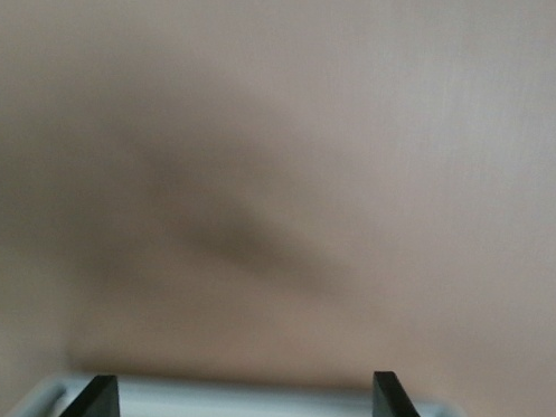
Input: How far off is the surface at x=45, y=7 from whoever took this picture, in centimetres? Tell me briefly.
Output: Around 25.0 cm.
Input: From the camera, how far is the surface at x=82, y=379, in centimetres? Tell me briefly.
Output: Somewhere near 29.8 cm.
Input: From the surface at x=413, y=196, how far is the surface at x=435, y=391, in centimetres? Tell me briefly.
Output: Just about 13.8 cm.
Input: From the camera's point of view, which is nearer: the surface at x=435, y=391 or the surface at x=524, y=57? Tell me briefly.
Output: Going with the surface at x=524, y=57.
Input: The surface at x=396, y=138 — depth, in centimetres? Tell me briefly.
Output: Maybe 25.1 cm.
Input: Say the depth of the surface at x=413, y=196. Use centimetres. Tell me briefly.
Output: Looks like 25.8 cm.
